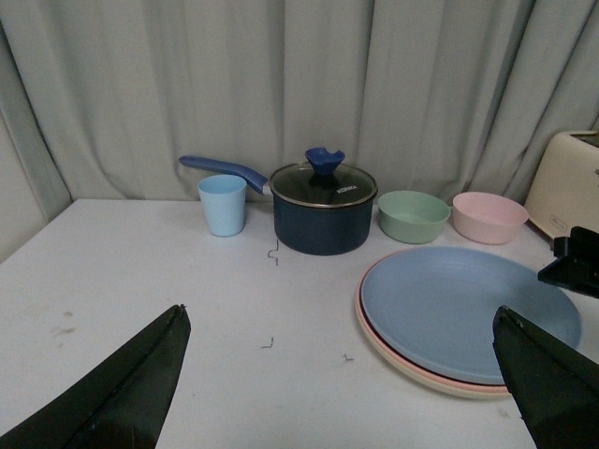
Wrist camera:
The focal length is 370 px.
Looking through the camera, the spot at x=92, y=285 is about 0.508m away.
Of the spot at x=433, y=51 and the spot at x=163, y=154, the one in front from the camera's view is the spot at x=433, y=51.
The vector from the spot at x=163, y=154 to the spot at x=92, y=285 has a length of 0.250m.
Of the spot at x=261, y=326 and the spot at x=323, y=19, the one nearer the lens is the spot at x=261, y=326.
The photo places the spot at x=533, y=265 at a depth of 0.559m.
